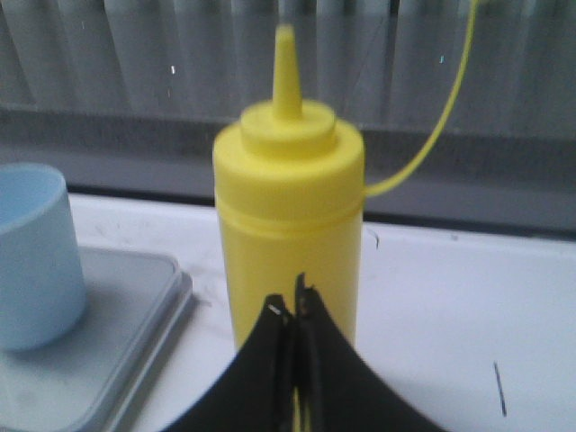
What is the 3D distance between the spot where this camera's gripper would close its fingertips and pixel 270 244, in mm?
53

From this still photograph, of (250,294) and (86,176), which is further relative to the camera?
(86,176)

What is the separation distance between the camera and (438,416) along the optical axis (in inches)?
10.06

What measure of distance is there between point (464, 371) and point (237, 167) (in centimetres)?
21.2

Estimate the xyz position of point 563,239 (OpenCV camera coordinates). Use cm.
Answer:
(25.1, 3.1, 40.3)

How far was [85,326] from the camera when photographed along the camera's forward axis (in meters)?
0.27

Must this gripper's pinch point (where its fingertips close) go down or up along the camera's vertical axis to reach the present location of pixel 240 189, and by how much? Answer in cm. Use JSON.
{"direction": "up", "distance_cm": 3.8}

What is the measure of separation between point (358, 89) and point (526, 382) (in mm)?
322

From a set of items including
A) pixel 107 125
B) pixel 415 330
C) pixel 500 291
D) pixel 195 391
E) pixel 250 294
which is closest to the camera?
pixel 250 294

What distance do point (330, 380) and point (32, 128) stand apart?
0.48 meters

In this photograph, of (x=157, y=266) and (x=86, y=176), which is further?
(x=86, y=176)

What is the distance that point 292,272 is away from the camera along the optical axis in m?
0.17

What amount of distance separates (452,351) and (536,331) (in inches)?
2.55

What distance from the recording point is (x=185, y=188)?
0.47 metres

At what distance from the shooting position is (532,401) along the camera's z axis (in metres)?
0.26

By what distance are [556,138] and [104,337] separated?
358 millimetres

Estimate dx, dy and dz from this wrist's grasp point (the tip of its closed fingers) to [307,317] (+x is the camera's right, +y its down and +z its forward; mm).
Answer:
(2, -8, -20)

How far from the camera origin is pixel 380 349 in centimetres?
29.8

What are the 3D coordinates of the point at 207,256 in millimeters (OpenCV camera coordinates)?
(-69, 45, 393)

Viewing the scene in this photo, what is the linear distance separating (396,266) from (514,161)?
0.13 meters

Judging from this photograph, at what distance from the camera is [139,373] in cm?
26.4

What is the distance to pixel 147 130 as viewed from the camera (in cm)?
42.8

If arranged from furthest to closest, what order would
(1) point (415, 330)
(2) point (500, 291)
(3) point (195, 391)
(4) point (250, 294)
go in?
(2) point (500, 291)
(1) point (415, 330)
(3) point (195, 391)
(4) point (250, 294)

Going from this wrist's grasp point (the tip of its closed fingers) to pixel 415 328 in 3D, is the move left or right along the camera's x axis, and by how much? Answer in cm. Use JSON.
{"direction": "right", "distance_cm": 8.8}

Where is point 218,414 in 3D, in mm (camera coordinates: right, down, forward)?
(-10, 31, 65)

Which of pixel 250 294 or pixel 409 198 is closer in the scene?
pixel 250 294

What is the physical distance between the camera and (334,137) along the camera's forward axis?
0.17 meters
